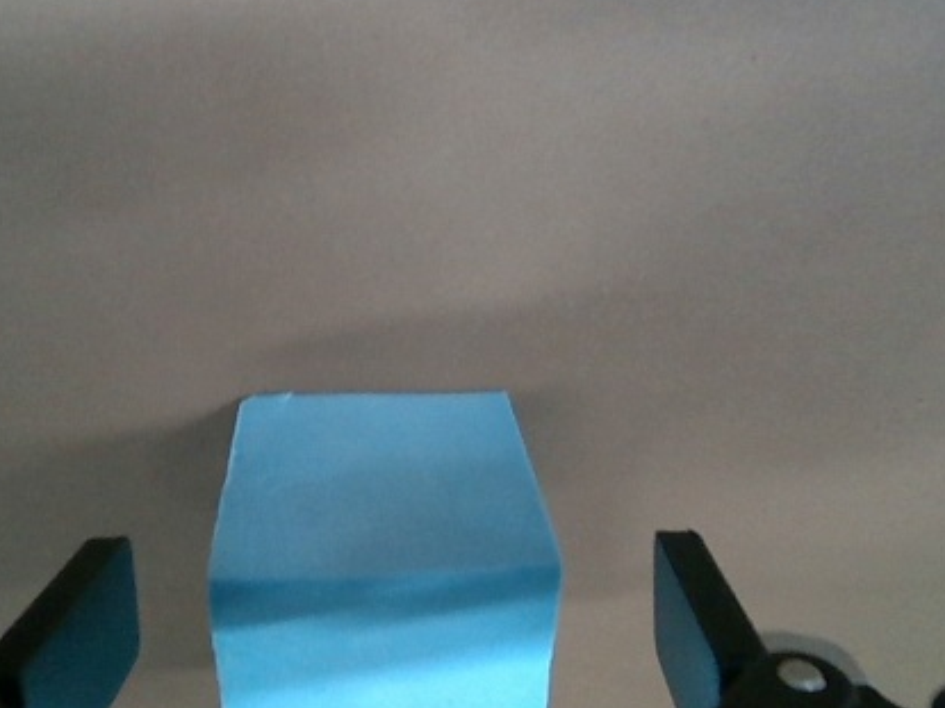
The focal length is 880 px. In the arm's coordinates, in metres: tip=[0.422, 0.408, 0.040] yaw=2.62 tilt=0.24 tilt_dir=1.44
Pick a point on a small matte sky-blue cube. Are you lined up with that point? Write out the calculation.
Small matte sky-blue cube: at (381, 588)
Going straight down, the gripper lands at: (396, 549)
Error right in the picture: about -0.003 m
Error up in the picture: about 0.007 m (as if seen from straight overhead; perspective puts the point's pixel below the landing spot)
Picture right, in the arm's axes = (cos(yaw), sin(yaw)) = (cos(2.62), sin(2.62)) = (-0.867, 0.498)
Picture up, in the arm's axes = (-sin(yaw), cos(yaw)) = (-0.498, -0.867)
Move = error right * picture right + error up * picture up = -0.003 * (-0.867, 0.498) + 0.007 * (-0.498, -0.867) = (-0.001, -0.008) m
Target = tip + move = (0.422, 0.408) + (-0.001, -0.008) = (0.421, 0.400) m
Distance to move = sqrt((-0.001)^2 + (-0.008)^2) = 0.008 m
Lined up (within 0.02 m)? 0.008 < 0.02, so yes
